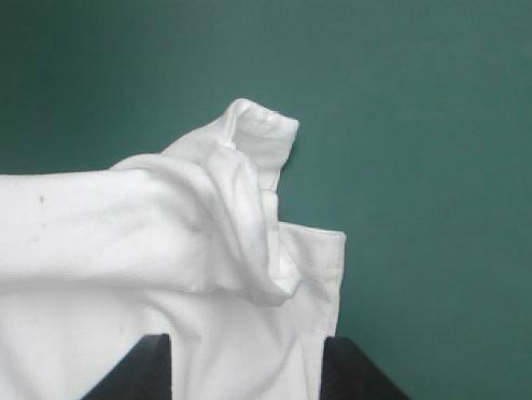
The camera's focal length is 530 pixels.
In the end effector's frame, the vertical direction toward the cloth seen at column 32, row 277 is down.
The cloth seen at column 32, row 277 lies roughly 16.9cm from the fingertips.
